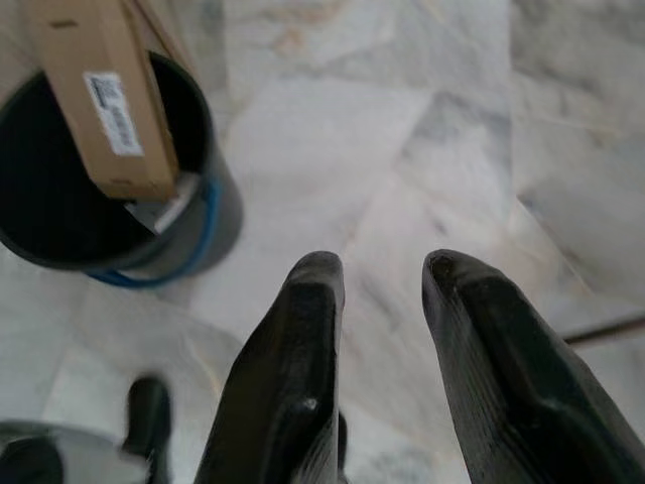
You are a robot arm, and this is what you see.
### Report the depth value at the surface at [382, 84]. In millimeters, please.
789 millimeters

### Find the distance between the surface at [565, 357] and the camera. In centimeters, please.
6.0 centimeters

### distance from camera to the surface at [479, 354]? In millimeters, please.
65 millimeters

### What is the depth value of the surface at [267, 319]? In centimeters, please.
6.6 centimeters

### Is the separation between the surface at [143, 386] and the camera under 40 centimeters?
no

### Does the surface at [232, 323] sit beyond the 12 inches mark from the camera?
yes

